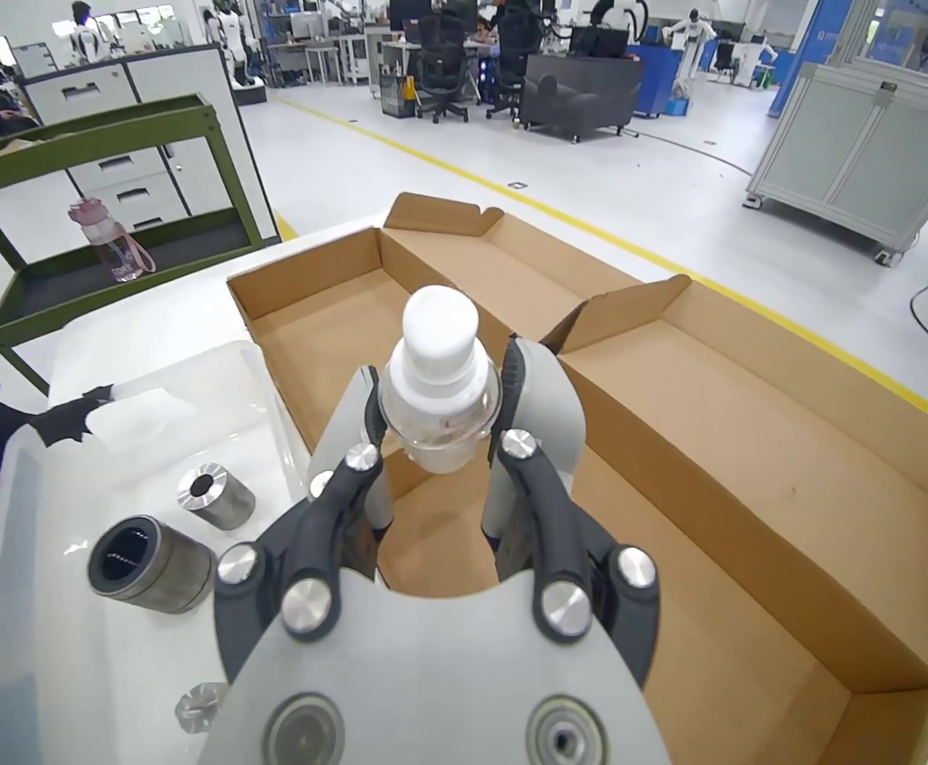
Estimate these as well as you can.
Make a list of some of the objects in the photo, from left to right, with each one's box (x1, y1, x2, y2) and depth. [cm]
- pink water bottle: [68, 198, 156, 283], 84.2 cm
- white drawer cabinet: [70, 148, 167, 196], 124.3 cm
- metal cylindrical bearing: [88, 516, 216, 614], 20.1 cm
- white drawer cabinet: [93, 172, 187, 232], 140.5 cm
- small faceted metal part: [175, 682, 228, 734], 16.7 cm
- metal cylindrical bearing: [178, 463, 256, 530], 26.7 cm
- small faceted metal part: [218, 543, 257, 585], 6.6 cm
- brown cardboard box: [230, 195, 928, 765], 22.9 cm
- small faceted metal part: [281, 577, 332, 635], 5.5 cm
- small faceted metal part: [345, 443, 378, 472], 8.8 cm
- black office chair: [416, 13, 468, 124], 335.5 cm
- black office chair: [486, 9, 542, 119], 320.9 cm
- small faceted metal part: [502, 429, 537, 459], 9.0 cm
- small faceted metal part: [542, 580, 592, 638], 5.6 cm
- small faceted metal part: [618, 547, 656, 589], 6.7 cm
- black office chair: [714, 41, 739, 84], 478.2 cm

